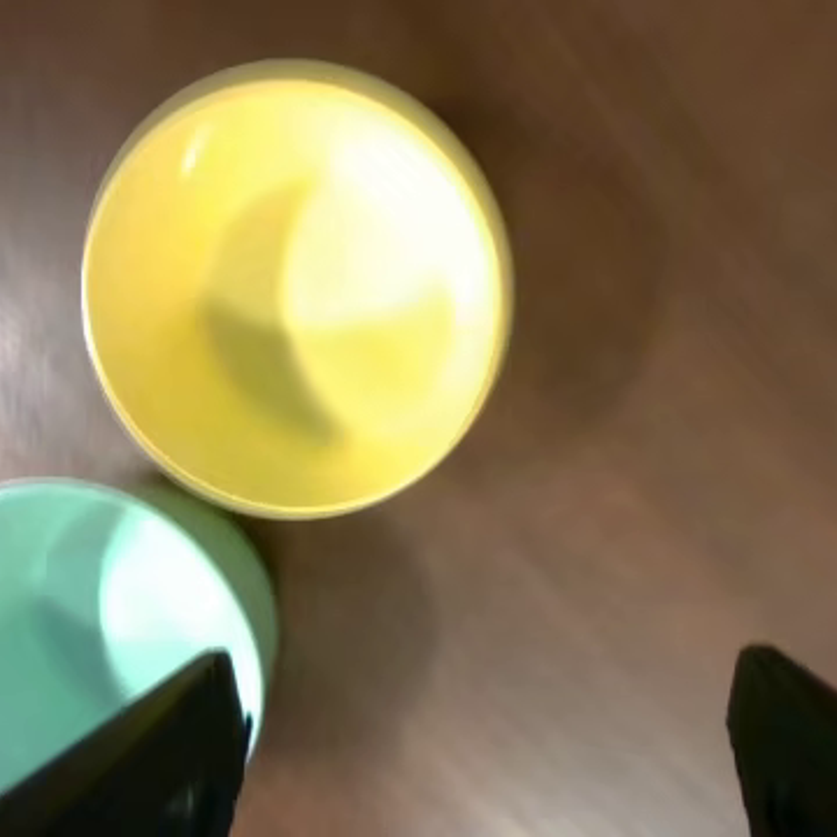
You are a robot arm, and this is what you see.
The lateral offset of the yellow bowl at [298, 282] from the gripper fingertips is 0.066 m left.
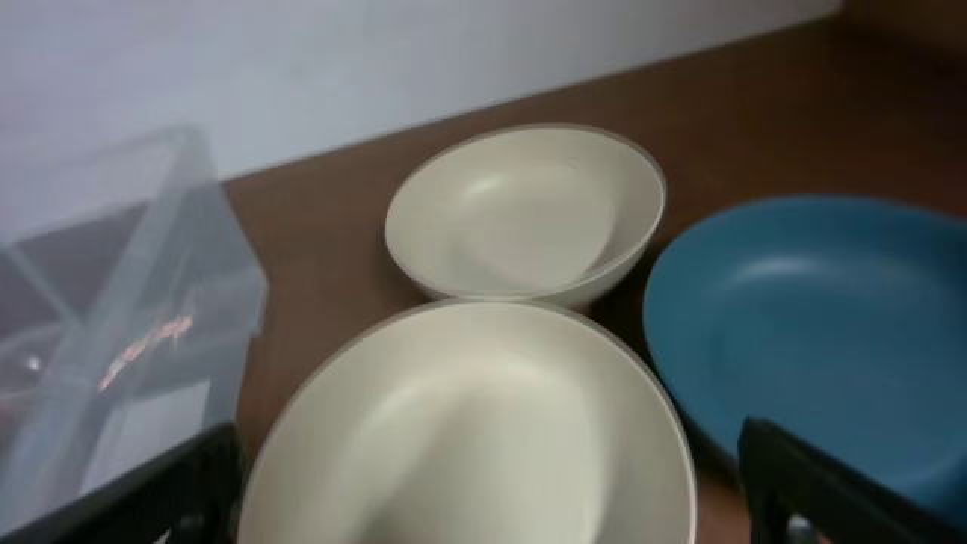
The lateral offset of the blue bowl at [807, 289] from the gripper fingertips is 0.209 m right.
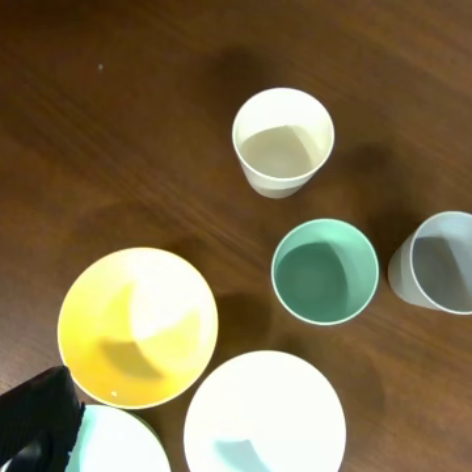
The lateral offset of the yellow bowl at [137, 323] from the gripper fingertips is 0.128 m left.
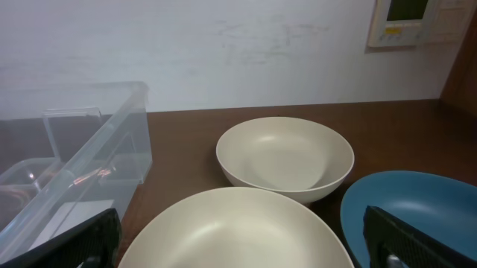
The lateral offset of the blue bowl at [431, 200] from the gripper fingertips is 0.245 m right.
